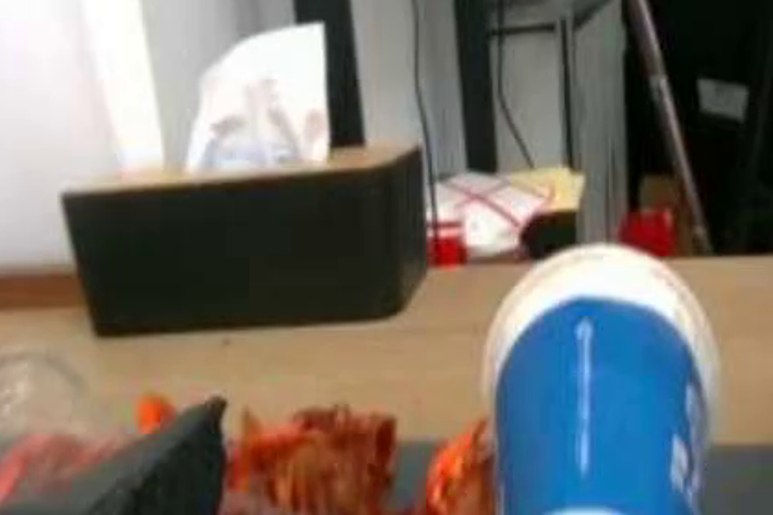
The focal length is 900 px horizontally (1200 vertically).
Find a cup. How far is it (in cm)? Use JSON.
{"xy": [602, 482], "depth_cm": 26.1}
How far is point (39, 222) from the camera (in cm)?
69.7
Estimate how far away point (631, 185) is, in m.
2.687
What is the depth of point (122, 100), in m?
0.667
